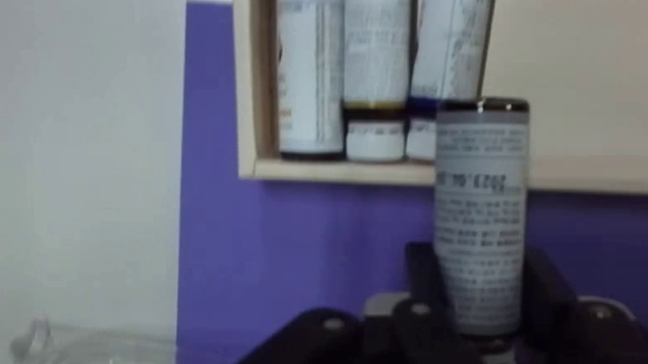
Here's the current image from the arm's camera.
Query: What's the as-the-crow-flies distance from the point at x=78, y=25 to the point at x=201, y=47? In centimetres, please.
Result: 5 cm.
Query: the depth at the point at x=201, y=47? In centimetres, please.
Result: 25 cm.
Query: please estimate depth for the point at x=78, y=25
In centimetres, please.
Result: 25 cm.
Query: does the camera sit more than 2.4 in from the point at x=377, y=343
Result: Yes.
